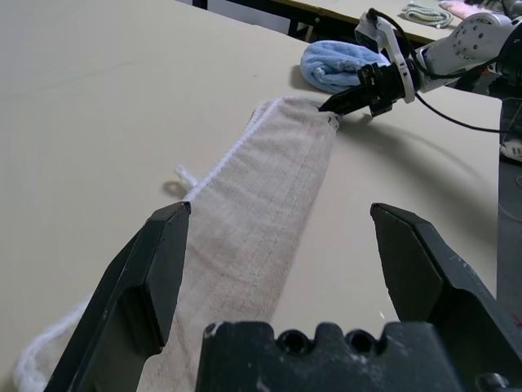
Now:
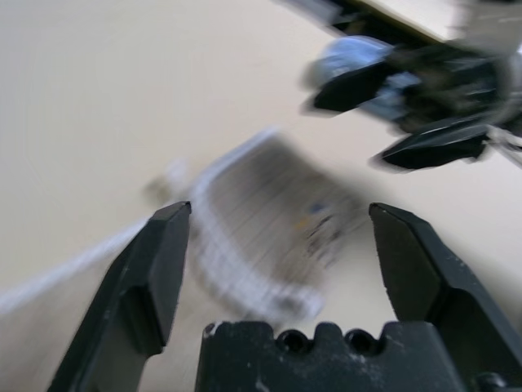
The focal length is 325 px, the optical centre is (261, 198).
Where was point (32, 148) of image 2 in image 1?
[123, 159]
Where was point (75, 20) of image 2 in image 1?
[107, 66]
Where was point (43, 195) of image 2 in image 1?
[146, 186]
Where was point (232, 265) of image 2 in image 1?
[291, 207]
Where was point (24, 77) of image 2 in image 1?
[93, 114]
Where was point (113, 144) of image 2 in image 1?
[176, 147]
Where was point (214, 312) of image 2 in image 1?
[290, 234]
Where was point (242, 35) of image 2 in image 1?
[235, 53]
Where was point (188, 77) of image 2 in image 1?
[208, 93]
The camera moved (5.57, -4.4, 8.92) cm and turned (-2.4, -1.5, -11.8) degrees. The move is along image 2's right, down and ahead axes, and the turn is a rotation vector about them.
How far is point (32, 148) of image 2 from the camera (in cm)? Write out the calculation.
In image 1: (123, 159)
Lens distortion: small
With the camera's turn undone = (123, 159) rotated by (2.4, 1.5, 11.8) degrees = (144, 119)
Shift in x = 144 - 32 = 112 px
Pixels from centre = 144 - 261 = -117 px
Depth = (focal length · move right - pixels from centre · move ahead) / shift = (325 · 5.57 - (-117) · 8.92) / 112 = (1810.25 - (-1043.64)) / 112 = 2853.89 / 112 = 25.5 cm
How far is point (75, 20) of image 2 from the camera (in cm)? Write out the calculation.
In image 1: (107, 66)
Lens distortion: small
With the camera's turn undone = (107, 66) rotated by (2.4, 1.5, 11.8) degrees = (146, 23)
Shift in x = 146 - 75 = 71 px
Pixels from centre = 146 - 261 = -115 px
Depth = (focal length · move right - pixels from centre · move ahead) / shift = (325 · 5.57 - (-115) · 8.92) / 71 = (1810.25 - (-1025.8)) / 71 = 2836.05 / 71 = 39.9 cm
